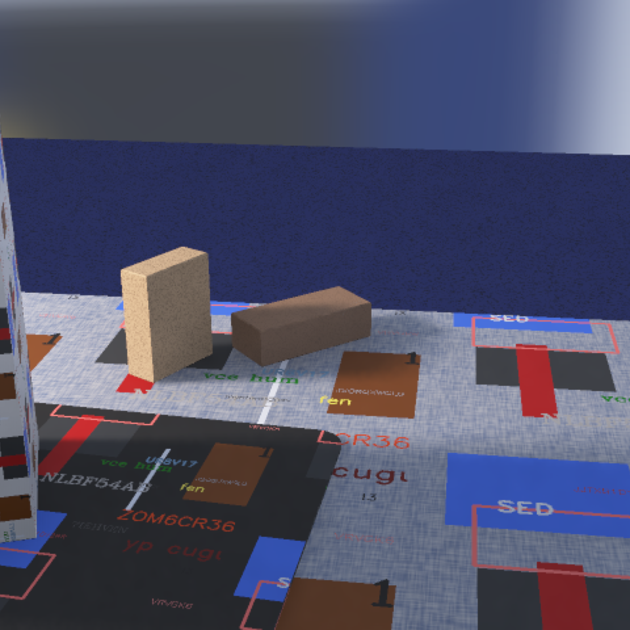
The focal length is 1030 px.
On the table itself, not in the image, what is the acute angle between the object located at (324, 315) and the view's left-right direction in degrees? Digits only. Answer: 34
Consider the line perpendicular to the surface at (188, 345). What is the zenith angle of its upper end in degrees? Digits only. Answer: 90
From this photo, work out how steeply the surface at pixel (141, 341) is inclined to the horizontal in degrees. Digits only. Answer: 90
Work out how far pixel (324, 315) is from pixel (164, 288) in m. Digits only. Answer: 0.119
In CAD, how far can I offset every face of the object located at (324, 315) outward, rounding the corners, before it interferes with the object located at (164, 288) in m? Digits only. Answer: 0.017
